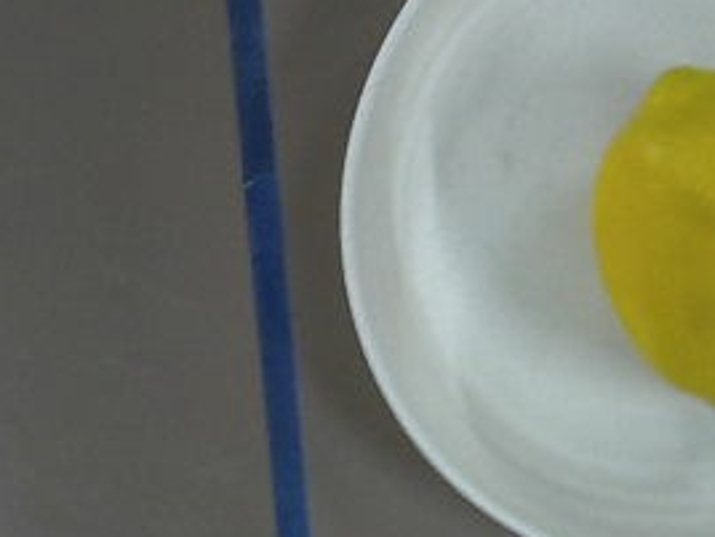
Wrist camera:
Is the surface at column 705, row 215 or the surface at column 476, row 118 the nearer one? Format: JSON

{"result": "surface at column 705, row 215"}

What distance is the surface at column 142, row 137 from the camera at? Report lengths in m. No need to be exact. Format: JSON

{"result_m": 0.35}

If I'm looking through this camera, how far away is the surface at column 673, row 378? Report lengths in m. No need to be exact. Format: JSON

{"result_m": 0.33}

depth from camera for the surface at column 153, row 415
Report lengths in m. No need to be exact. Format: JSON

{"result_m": 0.35}

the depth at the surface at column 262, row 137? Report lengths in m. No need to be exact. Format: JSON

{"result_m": 0.36}

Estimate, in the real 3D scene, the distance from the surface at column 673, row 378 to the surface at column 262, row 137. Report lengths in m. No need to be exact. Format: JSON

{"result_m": 0.13}

